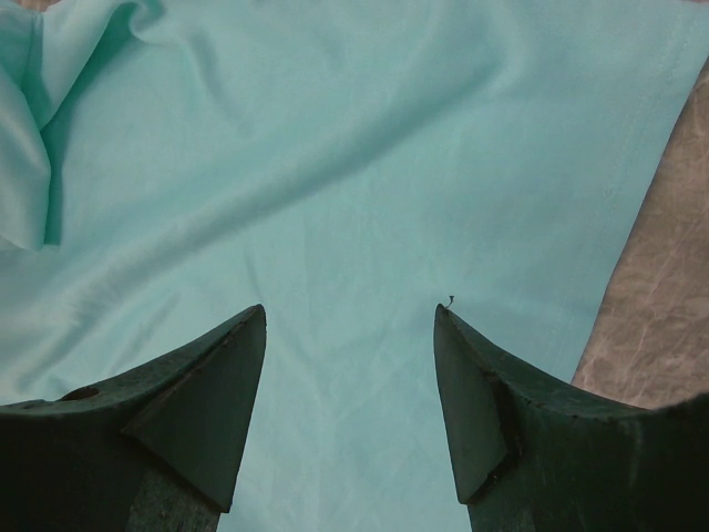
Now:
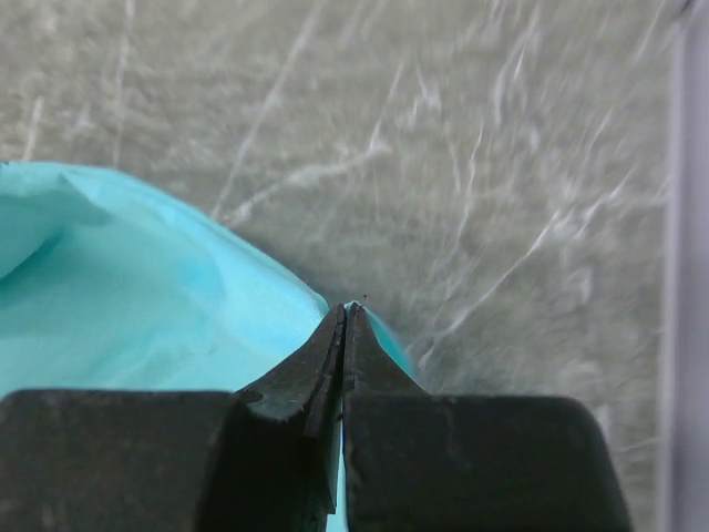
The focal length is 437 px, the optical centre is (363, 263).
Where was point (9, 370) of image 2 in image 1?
out of view
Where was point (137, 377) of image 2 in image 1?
[113, 274]
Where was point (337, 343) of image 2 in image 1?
on the gripper
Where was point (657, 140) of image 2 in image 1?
out of view
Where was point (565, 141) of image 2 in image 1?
out of view
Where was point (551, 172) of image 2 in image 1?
out of view
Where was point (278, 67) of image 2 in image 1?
out of view
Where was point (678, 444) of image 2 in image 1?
out of view
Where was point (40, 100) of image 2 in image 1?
out of view
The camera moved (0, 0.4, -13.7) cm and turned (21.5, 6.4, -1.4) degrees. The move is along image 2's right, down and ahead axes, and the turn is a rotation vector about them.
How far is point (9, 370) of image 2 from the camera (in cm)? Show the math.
Match in image 1: out of view, so can't triangulate
Depth by eye ≈ 40.4 cm
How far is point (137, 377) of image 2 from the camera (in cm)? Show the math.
Match in image 1: (113, 274)
Lens distortion: small
Corrected for the turn = (113, 274) rotated by (-21.5, -6.4, 1.4) degrees = (15, 448)
Shift in x = 15 - 137 = -122 px
Pixels from centre = 15 - 363 = -348 px
Depth = (focal length × move right - pixels from centre × move ahead) / shift = (437 × 0 - (-348) × (-13.7)) / (-122) = (0 - 4767.6) / (-122) = -4767.6 / (-122) = 39.1 cm
